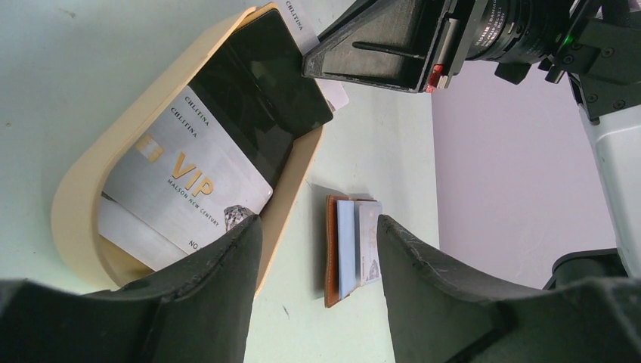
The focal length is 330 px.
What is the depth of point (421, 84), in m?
0.224
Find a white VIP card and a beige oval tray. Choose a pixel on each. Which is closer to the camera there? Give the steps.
White VIP card: pixel (185, 181), depth ≈ 16.4 cm
Beige oval tray: pixel (103, 265), depth ≈ 11.4 cm
Depths: 11.4 < 16.4
Closer: beige oval tray
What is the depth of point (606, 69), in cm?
22.2
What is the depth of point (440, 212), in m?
0.852
